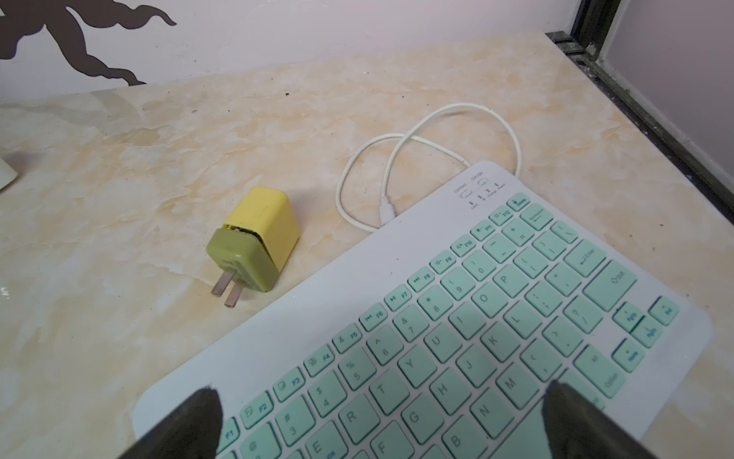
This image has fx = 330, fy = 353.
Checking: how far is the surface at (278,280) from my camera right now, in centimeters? 21.5 centimeters or so.
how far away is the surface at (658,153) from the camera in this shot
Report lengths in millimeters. Maybe 243 millimeters.
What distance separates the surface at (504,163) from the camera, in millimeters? Around 257 millimeters.
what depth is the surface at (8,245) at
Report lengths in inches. The surface at (8,245) sits about 10.2 inches away.
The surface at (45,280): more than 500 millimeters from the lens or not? No
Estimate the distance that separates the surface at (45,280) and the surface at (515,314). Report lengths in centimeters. Roughly 30.6 centimeters.
